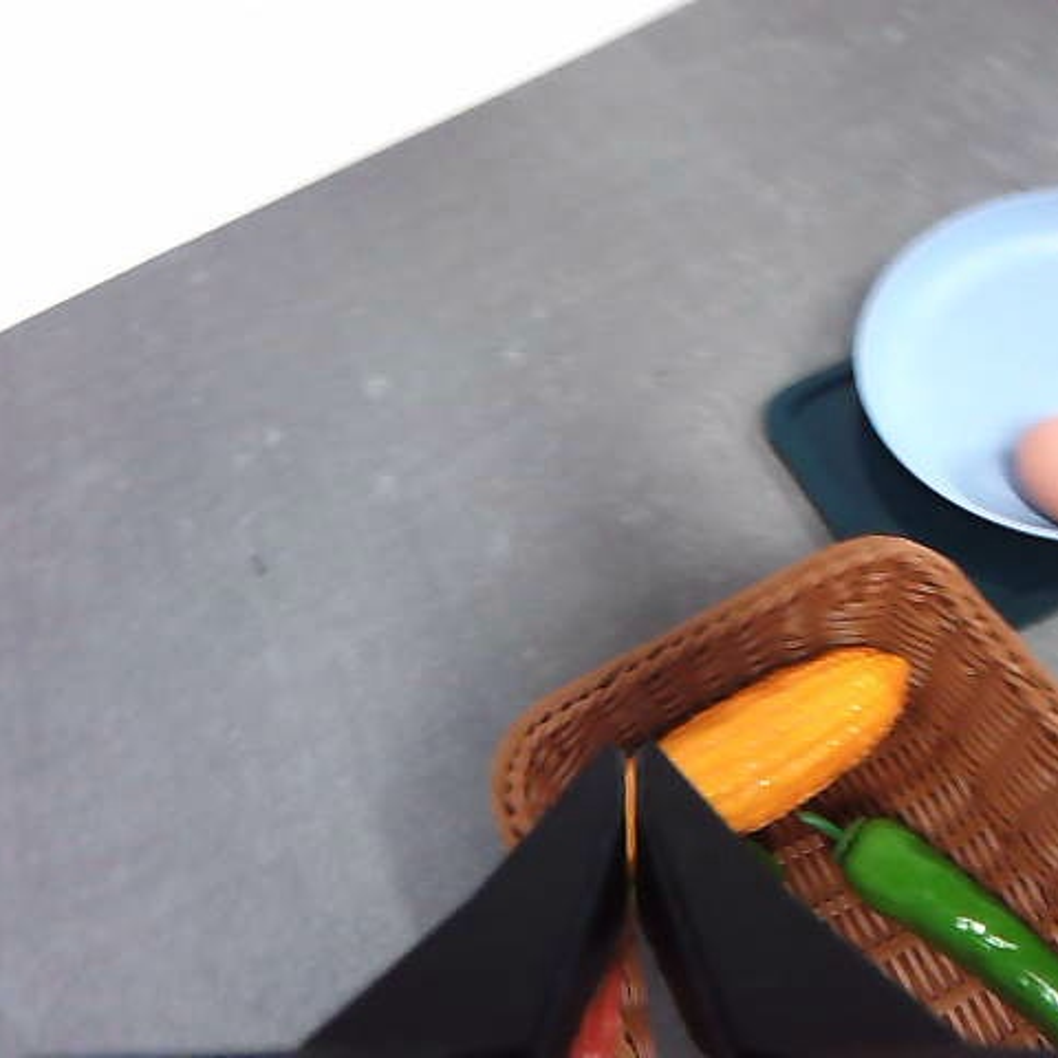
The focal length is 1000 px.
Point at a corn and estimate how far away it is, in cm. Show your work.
Position in the image: (770, 748)
Opposite edges: (768, 678), (830, 783)
Apparent span = √((830 - 768)² + (783 - 678)²) = 122 px
Physical span ≈ 4.5 cm
Distance from the camera = focal length · physical span / apparent span = 1000 · 4.5 / 122 = 36.9 cm
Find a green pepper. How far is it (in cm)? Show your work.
Position in the image: (907, 880)
Opposite edges: (949, 955), (994, 895)
Apparent span = √((994 - 949)² + (955 - 895)²) = 75 px
Physical span ≈ 2.6 cm
Distance from the camera = focal length · physical span / apparent span = 1000 · 2.6 / 75 = 34.7 cm
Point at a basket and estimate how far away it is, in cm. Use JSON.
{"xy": [995, 765], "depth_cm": 37.8}
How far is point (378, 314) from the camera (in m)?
0.62
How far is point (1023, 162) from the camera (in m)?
0.58
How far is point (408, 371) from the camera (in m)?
0.59
